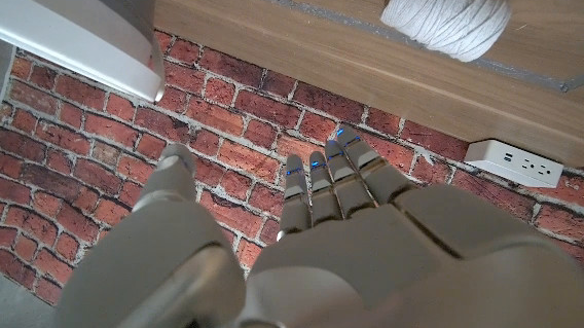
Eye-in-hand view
[request] Less than 0.4 meters between the lens and the surface at (123, 154)? (Y/N)
[reply] N.
[request] Less than 0.22 meters between the lens and the surface at (409, 116)? (Y/N)
[reply] N.
[request] Less than 0.28 meters between the lens and the surface at (128, 25)? (Y/N)
[reply] Y.
[request] Less than 1.4 meters between the lens and the surface at (206, 138)? (Y/N)
[reply] Y.
[request] Less than 0.5 meters between the lens and the surface at (55, 166)? (Y/N)
[reply] N.
[request] Less than 1 meter between the lens and the surface at (477, 139)? (Y/N)
[reply] Y.
[request] Let me know the depth of the surface at (94, 162). (in m)
[reply] 0.694 meters.
[request] Distance between the surface at (409, 116) and the surface at (123, 154) please
(in m)
[reply] 0.795 meters.
